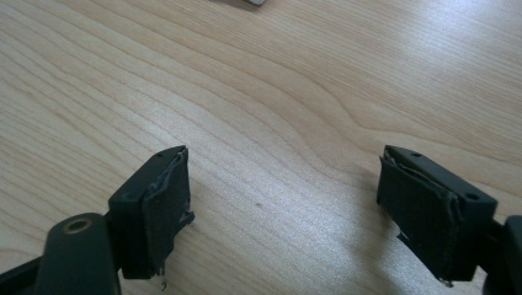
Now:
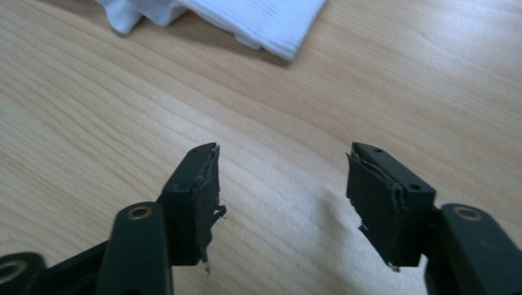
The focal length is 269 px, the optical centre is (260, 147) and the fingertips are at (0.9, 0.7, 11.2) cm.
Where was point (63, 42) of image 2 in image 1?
out of view
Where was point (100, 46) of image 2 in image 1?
out of view
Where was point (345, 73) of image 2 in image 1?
[317, 16]
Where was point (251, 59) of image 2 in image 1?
[218, 4]
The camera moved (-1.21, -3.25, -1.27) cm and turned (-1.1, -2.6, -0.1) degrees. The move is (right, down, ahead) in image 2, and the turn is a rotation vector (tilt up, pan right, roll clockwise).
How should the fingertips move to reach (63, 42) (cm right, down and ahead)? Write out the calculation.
Same point in image 1: out of view, so can't triangulate
Depth by eye ≈ 18.6 cm
Right of the camera ≈ -13.8 cm
Down from the camera ≈ -7.4 cm
From the fingertips = (right, down, depth) − fingertips = (-13.8, -7.4, 18.6) − (0.9, 0.7, 11.2) = (-14.7, -8.1, 7.4) cm
Would the fingertips close on that exact spot? no
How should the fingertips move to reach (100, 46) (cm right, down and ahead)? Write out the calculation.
Same point in image 1: out of view, so can't triangulate
Depth by eye ≈ 18.2 cm
Right of the camera ≈ -11.0 cm
Down from the camera ≈ -6.9 cm
From the fingertips = (right, down, depth) − fingertips = (-11.0, -6.9, 18.2) − (0.9, 0.7, 11.2) = (-11.9, -7.6, 7.0) cm
Would the fingertips close on that exact spot? no
